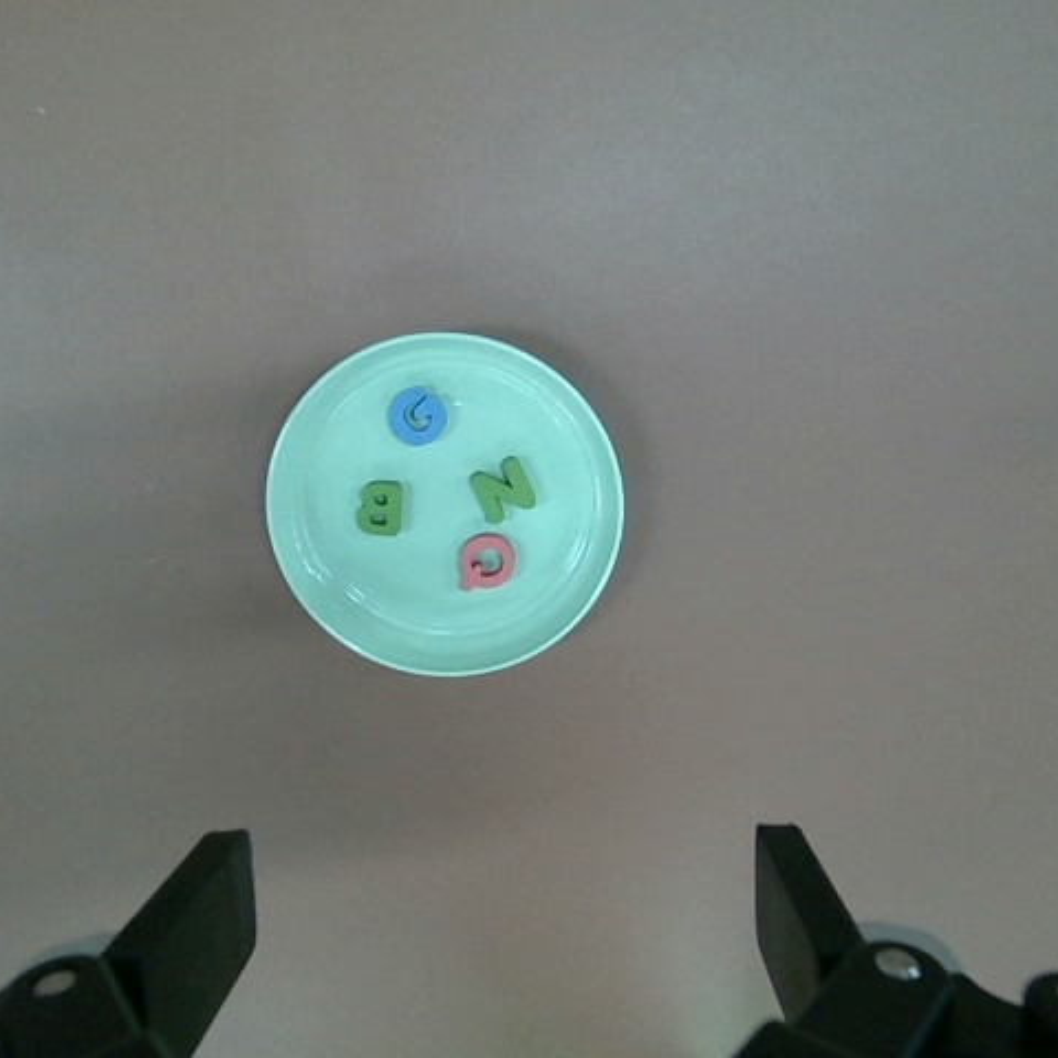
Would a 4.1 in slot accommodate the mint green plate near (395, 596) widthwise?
no
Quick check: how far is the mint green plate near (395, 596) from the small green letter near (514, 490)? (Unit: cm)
about 9.6 cm
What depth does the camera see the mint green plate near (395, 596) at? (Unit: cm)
about 50.8 cm
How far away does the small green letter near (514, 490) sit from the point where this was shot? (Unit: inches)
about 19.3 in
